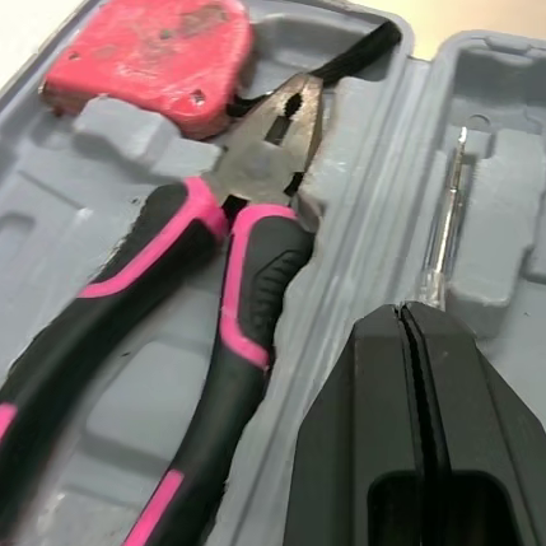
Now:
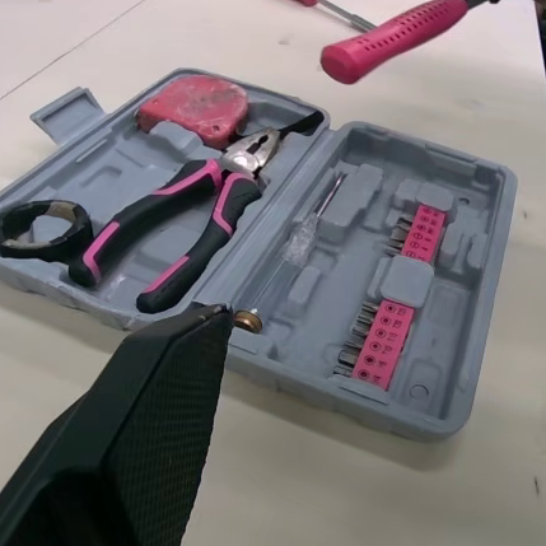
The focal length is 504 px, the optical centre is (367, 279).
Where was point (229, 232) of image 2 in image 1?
[264, 363]
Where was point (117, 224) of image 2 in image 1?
[11, 409]
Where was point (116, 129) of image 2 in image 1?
[10, 130]
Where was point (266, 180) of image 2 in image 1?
[317, 206]
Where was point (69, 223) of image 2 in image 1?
out of view
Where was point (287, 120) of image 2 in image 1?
[329, 47]
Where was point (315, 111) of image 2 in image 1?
[380, 22]
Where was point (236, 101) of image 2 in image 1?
[227, 28]
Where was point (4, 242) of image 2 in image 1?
out of view
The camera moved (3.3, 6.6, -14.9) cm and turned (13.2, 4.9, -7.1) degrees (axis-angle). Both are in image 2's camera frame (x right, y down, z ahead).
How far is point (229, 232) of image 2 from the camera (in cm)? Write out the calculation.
Same point in image 1: (264, 363)
Lens distortion: small
With the camera's turn undone = (264, 363) rotated by (-13.2, -4.9, 7.1) degrees = (191, 475)
Disparity in y = 475 - 232 = 243 px
Pixels from centre = 475 - 279 = 196 px
Depth = (focal length * move down - pixels from centre * move ahead) / disparity = (504 * 6.6 - 196 * (-14.9)) / 243 = (3326.4 - (-2920.4)) / 243 = 6246.8 / 243 = 25.7 cm
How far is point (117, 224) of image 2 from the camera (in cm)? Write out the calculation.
Same point in image 1: (11, 409)
Lens distortion: too large to triangulate
Depth: about 23.8 cm
